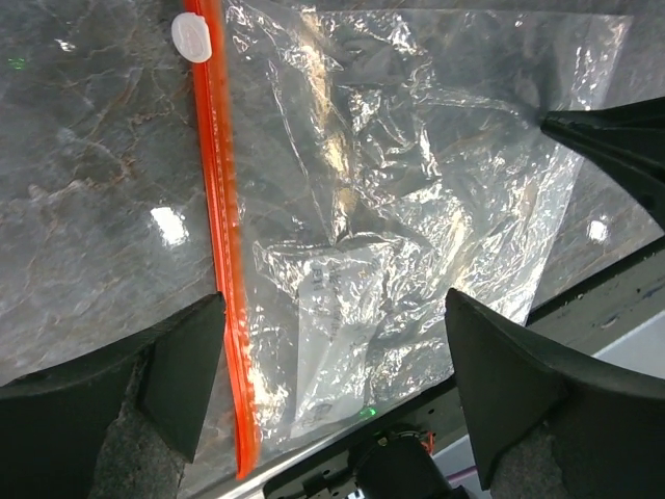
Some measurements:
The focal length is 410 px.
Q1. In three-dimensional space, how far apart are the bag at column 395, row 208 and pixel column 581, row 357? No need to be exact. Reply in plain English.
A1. From the bag at column 395, row 208 to pixel column 581, row 357 it is 153 millimeters.

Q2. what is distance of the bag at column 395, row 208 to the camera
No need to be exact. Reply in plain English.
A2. The z-distance from the camera to the bag at column 395, row 208 is 232 millimeters.

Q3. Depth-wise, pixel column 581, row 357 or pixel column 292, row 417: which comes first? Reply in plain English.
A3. Of pixel column 292, row 417 and pixel column 581, row 357, the one nearer the lens is pixel column 581, row 357.

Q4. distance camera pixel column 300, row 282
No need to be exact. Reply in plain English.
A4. The distance between the lens and pixel column 300, row 282 is 228 millimeters.

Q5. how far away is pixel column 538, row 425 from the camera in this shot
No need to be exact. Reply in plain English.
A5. The range from the camera to pixel column 538, row 425 is 80 millimeters.

